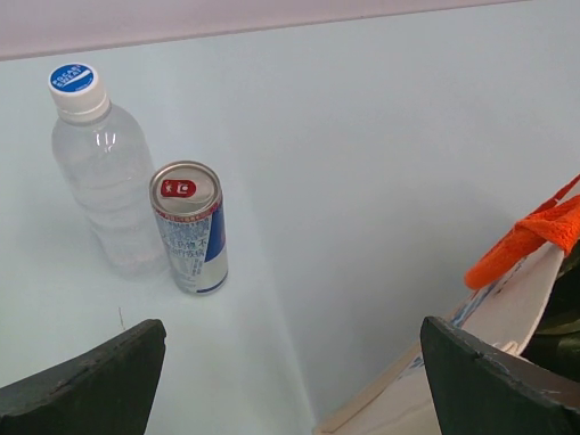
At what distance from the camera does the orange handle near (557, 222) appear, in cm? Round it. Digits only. 17
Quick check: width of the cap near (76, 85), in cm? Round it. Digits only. 3
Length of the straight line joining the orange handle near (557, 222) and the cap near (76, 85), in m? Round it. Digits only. 0.26
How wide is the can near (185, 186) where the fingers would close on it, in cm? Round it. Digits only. 5
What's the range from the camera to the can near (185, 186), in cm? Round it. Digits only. 32
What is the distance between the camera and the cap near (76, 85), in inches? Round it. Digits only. 10
